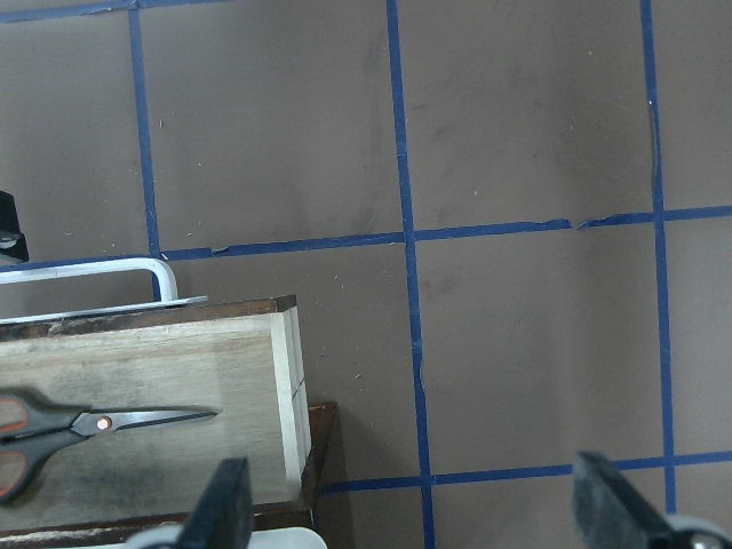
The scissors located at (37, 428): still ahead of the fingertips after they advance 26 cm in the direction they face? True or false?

False.

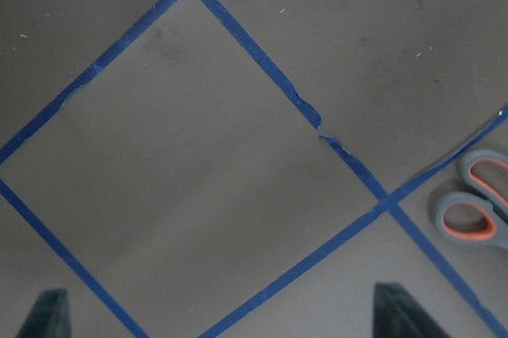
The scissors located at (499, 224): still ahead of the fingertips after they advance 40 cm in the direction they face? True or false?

False.

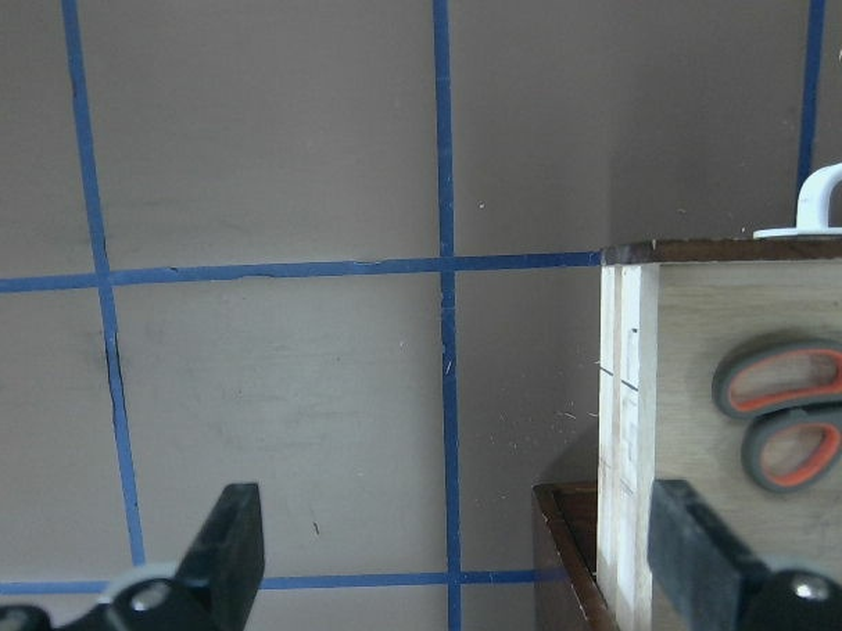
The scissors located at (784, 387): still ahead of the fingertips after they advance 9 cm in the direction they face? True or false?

True.

